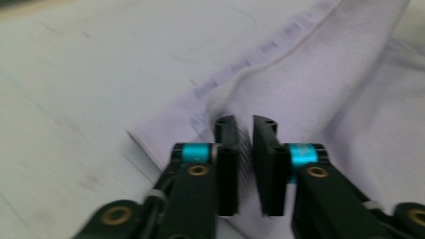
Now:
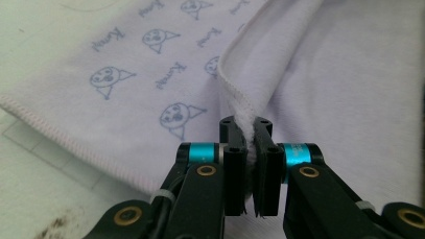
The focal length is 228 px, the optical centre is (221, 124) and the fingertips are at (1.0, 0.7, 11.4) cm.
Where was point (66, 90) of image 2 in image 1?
[173, 127]
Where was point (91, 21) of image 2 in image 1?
[193, 71]
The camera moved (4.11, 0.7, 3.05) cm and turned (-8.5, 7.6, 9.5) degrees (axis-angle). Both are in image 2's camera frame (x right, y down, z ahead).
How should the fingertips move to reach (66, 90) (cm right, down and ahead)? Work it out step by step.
In image 1: (173, 127)
Lens distortion: small
Without the rotation = (173, 127) rotated by (8.5, -7.6, -9.5) degrees = (138, 103)
Disparity in x = 138 − 66 = 72 px
Pixels from centre = 138 − 221 = -83 px
Depth = (focal length × move right − pixels from centre × move ahead) / disparity = (228 × 4.11 − (-83) × 3.05) / 72 = (937.08 − (-253.15)) / 72 = 1190.23 / 72 = 16.5 cm
Right of the camera ≈ -11.4 cm
Down from the camera ≈ -2.4 cm
From the fingertips = (right, down, depth) − fingertips = (-11.4, -2.4, 16.5) − (1.0, 0.7, 11.4) = (-12.4, -3.1, 5.1) cm
Is that point where the fingertips would close? no
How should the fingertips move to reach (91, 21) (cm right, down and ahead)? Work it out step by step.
In image 1: (193, 71)
Lens distortion: small
Without the rotation = (193, 71) rotated by (8.5, -7.6, -9.5) degrees = (148, 40)
Disparity in x = 148 − 91 = 57 px
Pixels from centre = 148 − 221 = -73 px
Depth = (focal length × move right − pixels from centre × move ahead) / disparity = (228 × 4.11 − (-73) × 3.05) / 57 = (937.08 − (-222.65)) / 57 = 1159.73 / 57 = 20.3 cm
Right of the camera ≈ -11.7 cm
Down from the camera ≈ -9.3 cm
From the fingertips = (right, down, depth) − fingertips = (-11.7, -9.3, 20.3) − (1.0, 0.7, 11.4) = (-12.7, -10.0, 8.9) cm
Is that point where the fingertips would close? no
